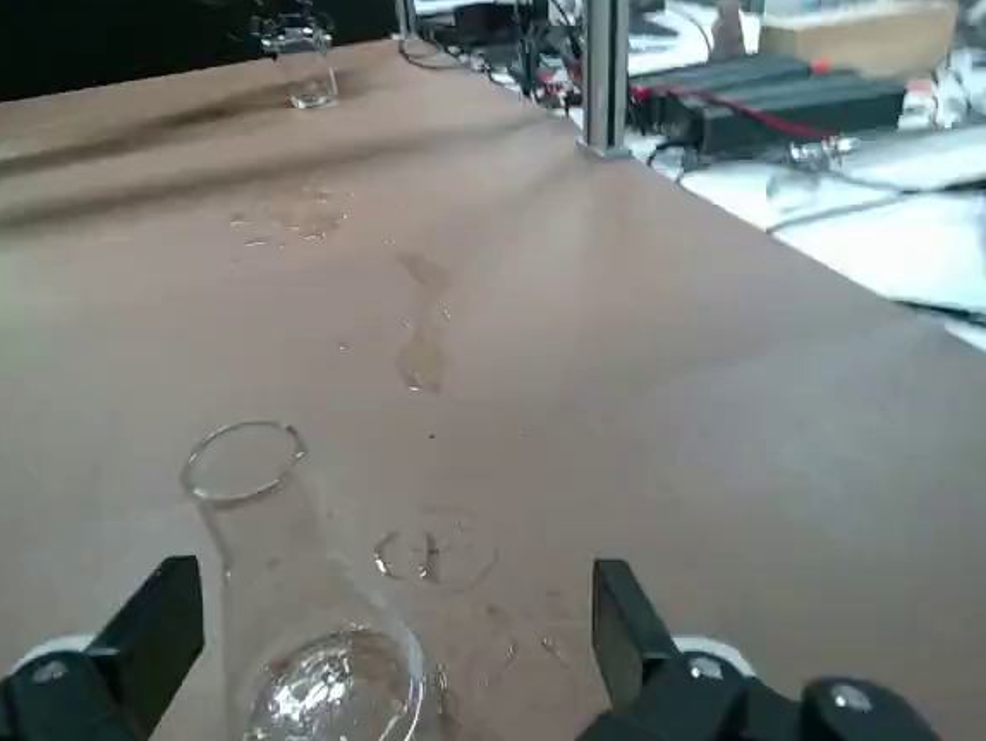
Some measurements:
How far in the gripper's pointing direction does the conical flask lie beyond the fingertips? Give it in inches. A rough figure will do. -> around 5 in
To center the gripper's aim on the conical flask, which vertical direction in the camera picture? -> down
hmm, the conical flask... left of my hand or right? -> left
